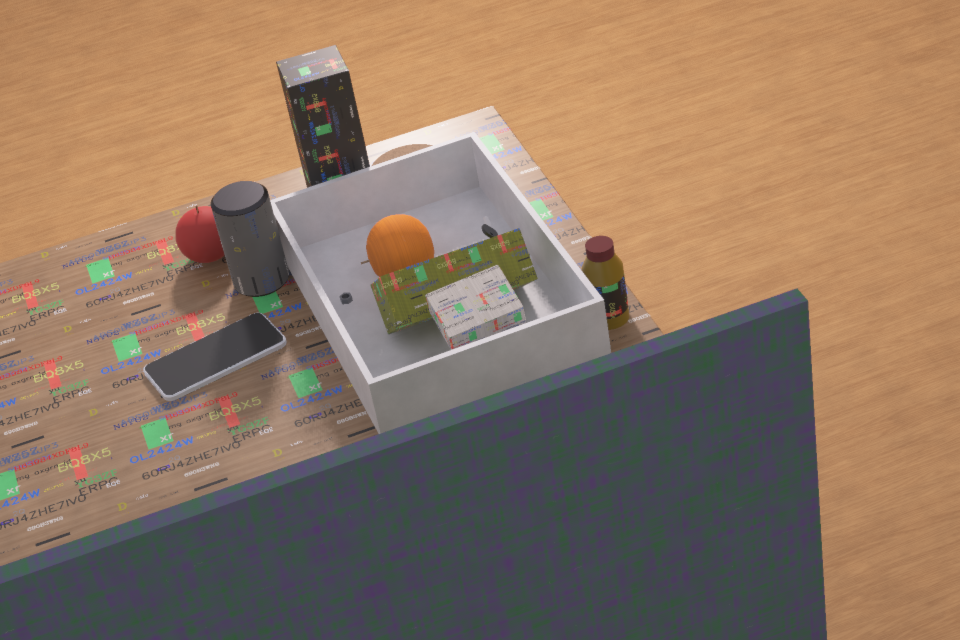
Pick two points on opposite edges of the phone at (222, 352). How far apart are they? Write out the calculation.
Physical size ≈ 15.0 cm
Edges: (153, 385), (275, 327)
Apparent size = √((275 - 153)² + (385 - 327)²) = 135 px
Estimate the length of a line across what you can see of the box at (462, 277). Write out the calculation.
Physical size ≈ 17.1 cm
Edges: (378, 307), (528, 254)
Apparent size = √((528 - 378)² + (307 - 254)²) = 159 px
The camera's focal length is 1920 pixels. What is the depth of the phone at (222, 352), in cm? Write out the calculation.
Depth = focal length · physical size / apparent size = 1920 · 15.0 / 135 = 213.3 cm
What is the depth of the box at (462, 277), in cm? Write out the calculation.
Depth = focal length · physical size / apparent size = 1920 · 17.1 / 159 = 206.5 cm
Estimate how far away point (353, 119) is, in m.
2.226
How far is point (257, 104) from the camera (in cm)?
397.4
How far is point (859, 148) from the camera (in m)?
3.524
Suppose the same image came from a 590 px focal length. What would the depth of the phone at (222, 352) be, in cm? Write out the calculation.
Depth = focal length · physical size / apparent size = 590 · 15.0 / 135 = 65.6 cm
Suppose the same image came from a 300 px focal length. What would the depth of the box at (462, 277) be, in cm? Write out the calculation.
Depth = focal length · physical size / apparent size = 300 · 17.1 / 159 = 32.3 cm
